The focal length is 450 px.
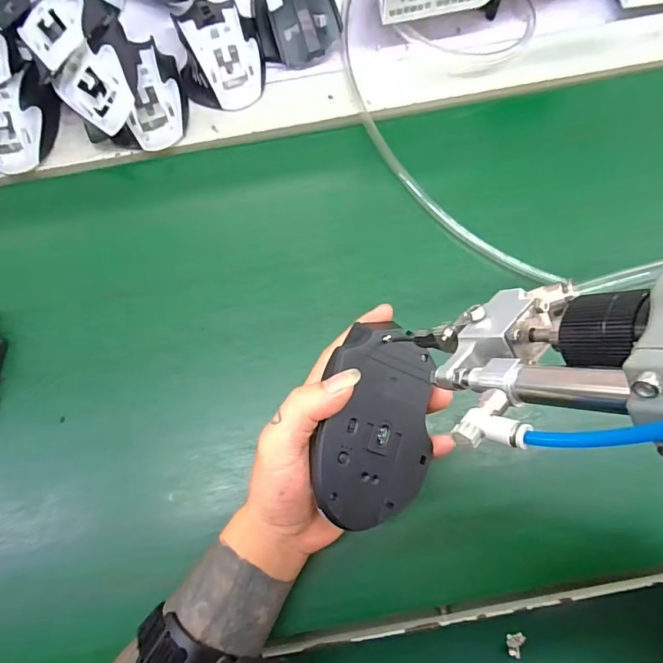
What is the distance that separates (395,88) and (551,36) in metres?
0.151

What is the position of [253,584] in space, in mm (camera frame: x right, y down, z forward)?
(-46, 148, 242)

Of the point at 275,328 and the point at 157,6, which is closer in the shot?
the point at 275,328

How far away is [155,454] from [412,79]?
1.296 ft

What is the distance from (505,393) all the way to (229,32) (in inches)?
15.89

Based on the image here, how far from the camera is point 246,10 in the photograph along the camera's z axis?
1.530ft

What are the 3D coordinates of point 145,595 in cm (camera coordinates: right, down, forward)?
(-14.8, 21.0, 32.4)

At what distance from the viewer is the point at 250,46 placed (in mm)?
417

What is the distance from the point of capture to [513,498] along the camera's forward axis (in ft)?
1.109

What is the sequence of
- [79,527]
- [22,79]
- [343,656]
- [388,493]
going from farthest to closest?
1. [22,79]
2. [79,527]
3. [343,656]
4. [388,493]

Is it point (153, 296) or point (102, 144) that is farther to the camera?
point (102, 144)

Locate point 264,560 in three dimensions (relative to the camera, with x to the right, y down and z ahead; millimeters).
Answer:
(-39, 135, 245)

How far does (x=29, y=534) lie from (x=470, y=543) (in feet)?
1.090

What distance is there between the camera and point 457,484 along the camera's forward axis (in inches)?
13.44

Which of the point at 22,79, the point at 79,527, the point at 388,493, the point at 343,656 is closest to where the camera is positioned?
the point at 388,493

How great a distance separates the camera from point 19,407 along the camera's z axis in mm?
335

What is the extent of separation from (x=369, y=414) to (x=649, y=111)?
1.481 ft

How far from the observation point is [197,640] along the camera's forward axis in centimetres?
22.5

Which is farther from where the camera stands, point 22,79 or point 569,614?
point 22,79

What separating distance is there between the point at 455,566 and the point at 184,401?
246 millimetres

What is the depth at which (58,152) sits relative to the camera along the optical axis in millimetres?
406

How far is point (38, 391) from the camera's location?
0.338 m

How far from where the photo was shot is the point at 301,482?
0.232m
